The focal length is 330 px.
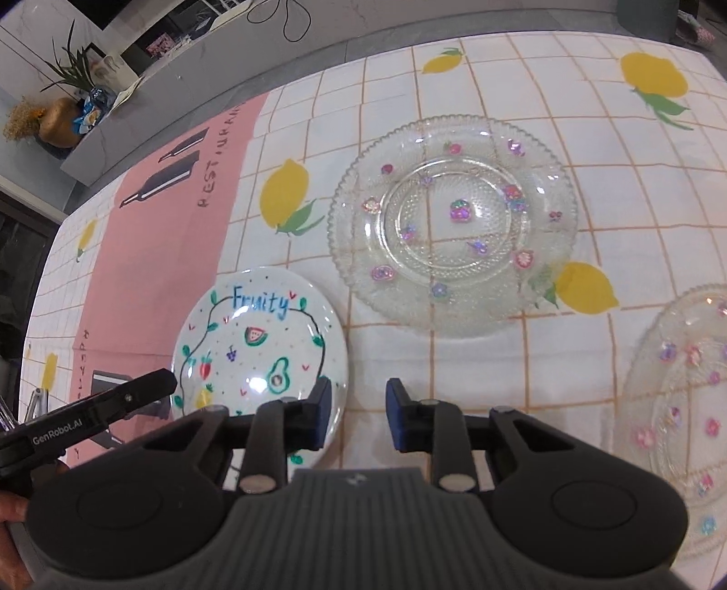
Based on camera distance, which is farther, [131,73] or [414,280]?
[131,73]

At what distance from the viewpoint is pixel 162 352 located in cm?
26.4

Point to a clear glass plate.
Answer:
(455, 223)

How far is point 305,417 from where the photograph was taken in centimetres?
9.6

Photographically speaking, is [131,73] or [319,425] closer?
[319,425]

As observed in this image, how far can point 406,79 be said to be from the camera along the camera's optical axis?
0.834 feet

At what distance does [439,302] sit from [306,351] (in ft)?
0.28

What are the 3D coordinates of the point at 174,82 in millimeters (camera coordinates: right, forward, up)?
(-853, 1157, 1037)

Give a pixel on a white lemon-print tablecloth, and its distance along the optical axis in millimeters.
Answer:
(455, 73), 238 millimeters

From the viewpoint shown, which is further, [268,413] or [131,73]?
[131,73]

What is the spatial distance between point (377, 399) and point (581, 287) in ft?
0.43

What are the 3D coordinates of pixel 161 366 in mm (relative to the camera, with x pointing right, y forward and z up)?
(-174, 261, -53)

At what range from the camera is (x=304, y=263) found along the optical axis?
0.756ft

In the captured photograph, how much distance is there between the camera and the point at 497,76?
0.724 feet

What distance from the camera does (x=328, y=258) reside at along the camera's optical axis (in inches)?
8.82

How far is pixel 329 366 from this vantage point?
194mm

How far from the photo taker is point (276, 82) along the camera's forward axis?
3.639ft

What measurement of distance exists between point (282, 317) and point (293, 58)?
4.479 feet

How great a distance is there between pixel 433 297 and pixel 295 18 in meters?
1.32
